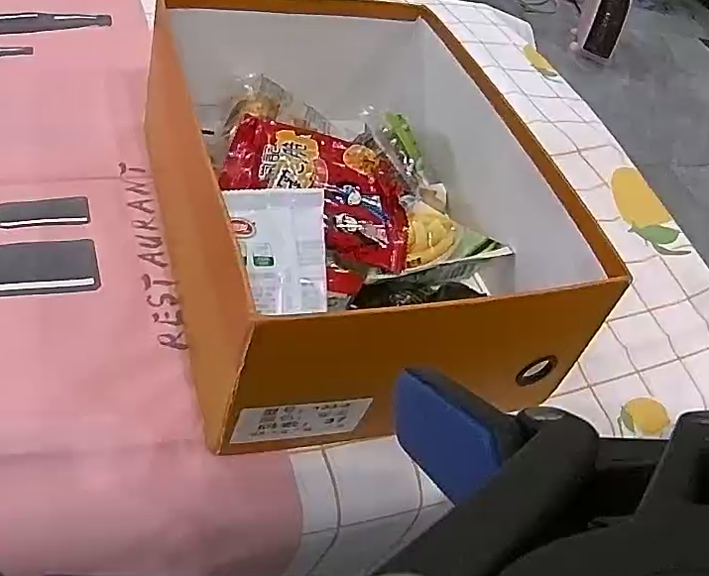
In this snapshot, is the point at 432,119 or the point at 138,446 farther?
the point at 432,119

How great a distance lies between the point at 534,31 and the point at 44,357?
172.8 cm

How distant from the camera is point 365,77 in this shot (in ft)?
1.85

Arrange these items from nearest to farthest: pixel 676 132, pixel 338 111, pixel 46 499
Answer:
pixel 46 499, pixel 338 111, pixel 676 132

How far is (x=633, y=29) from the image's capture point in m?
2.04

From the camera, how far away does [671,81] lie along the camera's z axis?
6.094 feet

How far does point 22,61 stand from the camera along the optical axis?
1.792 feet

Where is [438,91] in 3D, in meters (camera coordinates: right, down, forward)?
(0.065, -0.142, 0.532)

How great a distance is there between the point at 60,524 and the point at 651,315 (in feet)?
1.41

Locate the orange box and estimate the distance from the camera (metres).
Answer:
(393, 332), 0.323 metres

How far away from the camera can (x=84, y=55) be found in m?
0.57

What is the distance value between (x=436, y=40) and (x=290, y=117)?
125 millimetres

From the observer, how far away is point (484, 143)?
1.598 feet

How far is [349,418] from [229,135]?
23.3 cm

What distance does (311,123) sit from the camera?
528 mm

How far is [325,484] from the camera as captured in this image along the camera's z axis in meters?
0.38

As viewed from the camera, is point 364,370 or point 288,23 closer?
point 364,370

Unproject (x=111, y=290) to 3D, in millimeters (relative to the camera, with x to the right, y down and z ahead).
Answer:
(-142, 3, 420)
